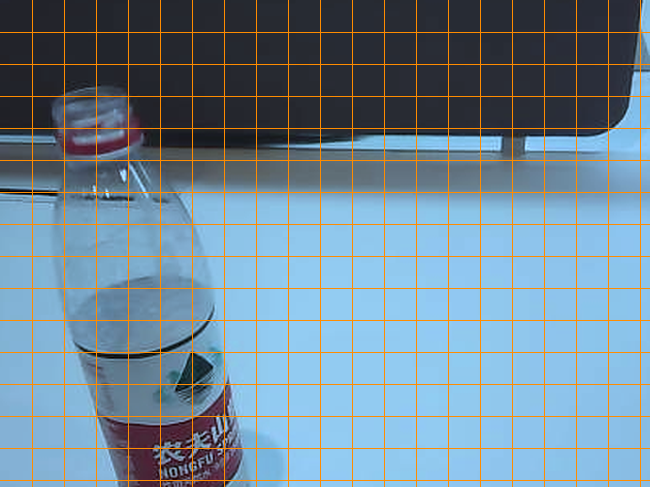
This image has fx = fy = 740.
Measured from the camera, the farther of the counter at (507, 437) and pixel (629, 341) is pixel (629, 341).
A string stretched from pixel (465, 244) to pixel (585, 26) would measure 23.0 centimeters.
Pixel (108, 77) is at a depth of 82.9 centimeters.
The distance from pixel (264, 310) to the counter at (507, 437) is 21.0 centimeters.
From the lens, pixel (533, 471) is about 39.0 centimeters away.
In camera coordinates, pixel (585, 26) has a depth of 67.2 centimeters.
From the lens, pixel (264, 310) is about 55.0 centimeters away.
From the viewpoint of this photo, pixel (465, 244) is 61.1 centimeters away.
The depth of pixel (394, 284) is 56.5 centimeters.
